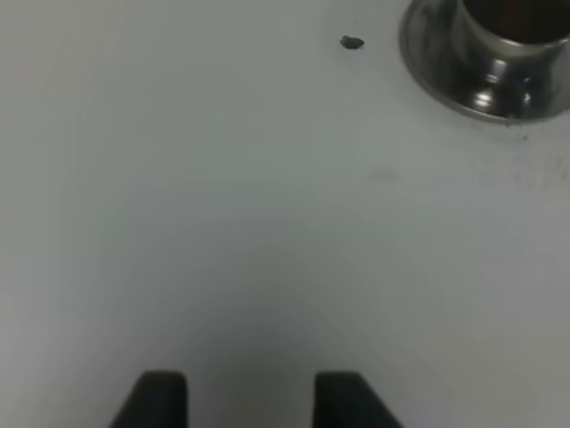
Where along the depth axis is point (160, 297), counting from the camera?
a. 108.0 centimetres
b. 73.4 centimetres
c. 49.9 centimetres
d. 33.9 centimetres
d

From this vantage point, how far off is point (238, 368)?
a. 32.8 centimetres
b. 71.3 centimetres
a

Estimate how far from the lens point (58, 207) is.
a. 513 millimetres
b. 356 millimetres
b

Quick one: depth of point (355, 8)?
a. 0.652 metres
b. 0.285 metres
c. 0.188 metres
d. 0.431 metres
d

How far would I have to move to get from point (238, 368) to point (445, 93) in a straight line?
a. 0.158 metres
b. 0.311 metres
a

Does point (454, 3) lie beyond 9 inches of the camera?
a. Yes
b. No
a

